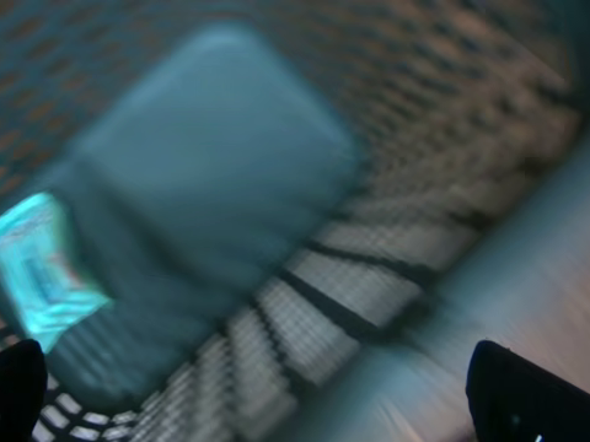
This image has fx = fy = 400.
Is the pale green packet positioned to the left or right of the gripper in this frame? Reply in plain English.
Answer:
The pale green packet? left.
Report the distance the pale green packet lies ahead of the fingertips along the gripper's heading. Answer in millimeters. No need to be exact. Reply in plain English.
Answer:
About 225 mm along the axis.
